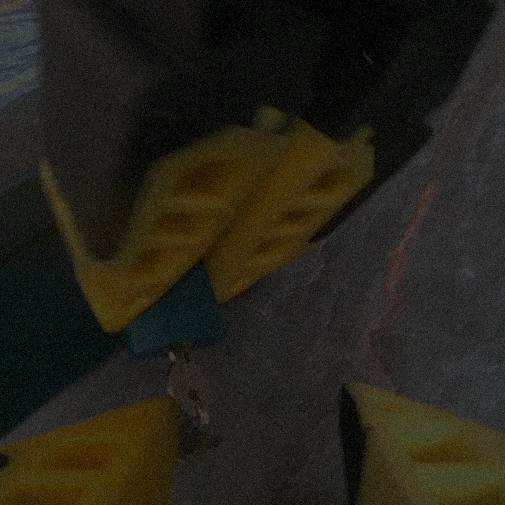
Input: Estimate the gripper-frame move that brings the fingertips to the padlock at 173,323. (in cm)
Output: left 2.0, up 1.4, forward 1.2
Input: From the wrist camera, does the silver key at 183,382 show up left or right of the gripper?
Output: left
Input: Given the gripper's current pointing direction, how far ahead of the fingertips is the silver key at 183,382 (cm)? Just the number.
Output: 0.6
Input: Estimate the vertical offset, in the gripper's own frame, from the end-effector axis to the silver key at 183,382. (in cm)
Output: up 0.1
